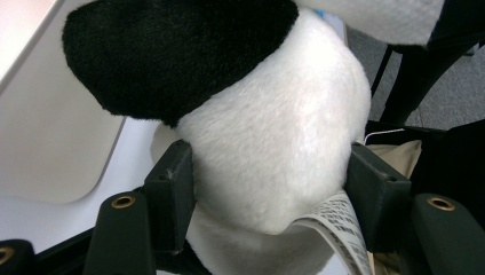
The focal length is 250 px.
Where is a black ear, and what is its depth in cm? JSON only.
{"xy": [157, 53], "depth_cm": 10.1}
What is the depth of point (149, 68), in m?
0.10
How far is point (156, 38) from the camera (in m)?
0.10
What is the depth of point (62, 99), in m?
0.20
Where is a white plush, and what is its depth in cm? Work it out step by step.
Position in the image: (271, 133)
Edges: (181, 119), (345, 165)
Span in pixels = sqrt((345 - 181)^2 + (165 - 119)^2) = 170 px
True span ≈ 6.4 cm
Distance from the camera = focal length * true span / span in pixels = 250 * 6.4 / 170 = 9.4 cm
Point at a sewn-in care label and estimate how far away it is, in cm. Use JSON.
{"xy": [332, 219], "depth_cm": 7.6}
